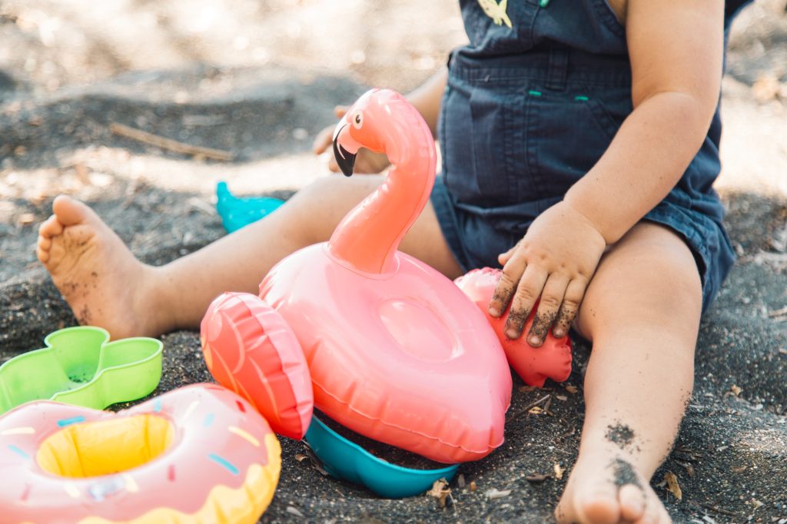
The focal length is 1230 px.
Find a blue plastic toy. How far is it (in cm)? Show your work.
Position in the image: (370, 465)
Edge pixels: (307, 441), (450, 479)
Apparent size = sqrt((450 - 307)^2 + (479 - 441)^2) = 148 px
True size: about 9.5 cm
Distance = focal length * true size / apparent size = 1230 * 9.5 / 148 = 79.0 cm
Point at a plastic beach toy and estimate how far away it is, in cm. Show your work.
Position in the image: (393, 310)
Edge pixels: (349, 111), (430, 458)
Apparent size = sqrt((430 - 349)^2 + (458 - 111)^2) = 356 px
True size: about 23.1 cm
Distance = focal length * true size / apparent size = 1230 * 23.1 / 356 = 79.8 cm
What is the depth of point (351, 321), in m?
0.78
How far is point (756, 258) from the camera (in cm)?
119.0
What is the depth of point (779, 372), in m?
0.96
